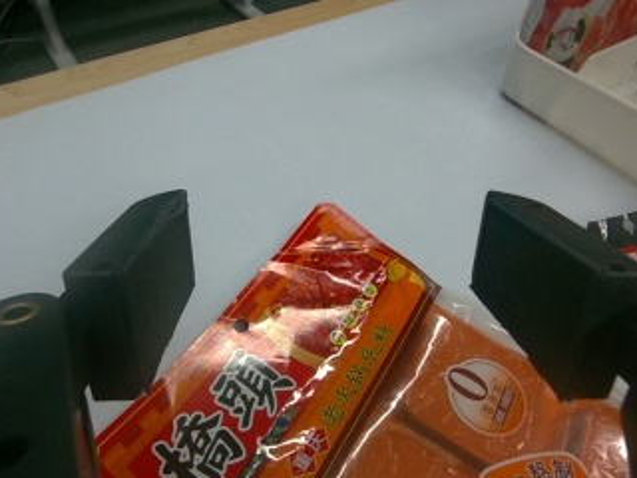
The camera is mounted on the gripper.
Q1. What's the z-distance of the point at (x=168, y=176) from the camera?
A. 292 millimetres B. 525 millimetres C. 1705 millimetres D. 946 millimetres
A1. A. 292 millimetres

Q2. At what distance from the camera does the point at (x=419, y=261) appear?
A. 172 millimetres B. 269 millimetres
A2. B. 269 millimetres

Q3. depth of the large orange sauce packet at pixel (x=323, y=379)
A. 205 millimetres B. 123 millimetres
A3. A. 205 millimetres

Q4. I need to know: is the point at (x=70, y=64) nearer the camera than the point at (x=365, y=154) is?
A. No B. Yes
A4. A. No

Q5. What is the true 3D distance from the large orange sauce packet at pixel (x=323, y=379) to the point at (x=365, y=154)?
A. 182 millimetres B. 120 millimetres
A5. A. 182 millimetres

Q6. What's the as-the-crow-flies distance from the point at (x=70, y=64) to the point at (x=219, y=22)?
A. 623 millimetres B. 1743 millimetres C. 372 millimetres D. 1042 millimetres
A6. A. 623 millimetres

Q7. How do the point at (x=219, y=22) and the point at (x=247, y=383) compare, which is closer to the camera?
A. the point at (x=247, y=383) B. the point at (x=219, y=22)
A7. A. the point at (x=247, y=383)

